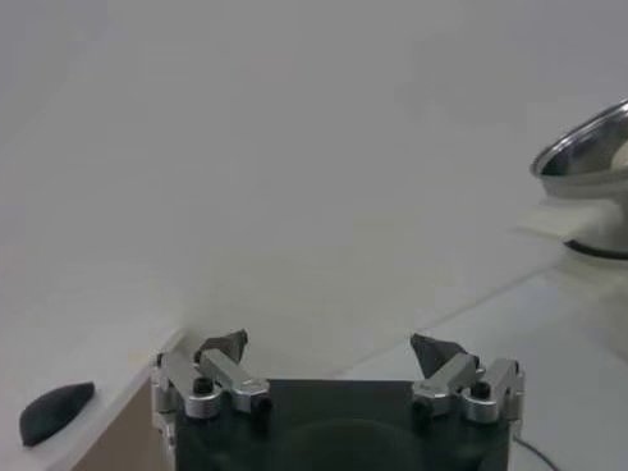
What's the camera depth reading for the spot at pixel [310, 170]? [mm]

637 millimetres

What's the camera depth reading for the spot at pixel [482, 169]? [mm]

635 millimetres

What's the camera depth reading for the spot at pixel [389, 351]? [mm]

682 millimetres

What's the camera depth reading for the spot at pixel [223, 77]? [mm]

605 millimetres

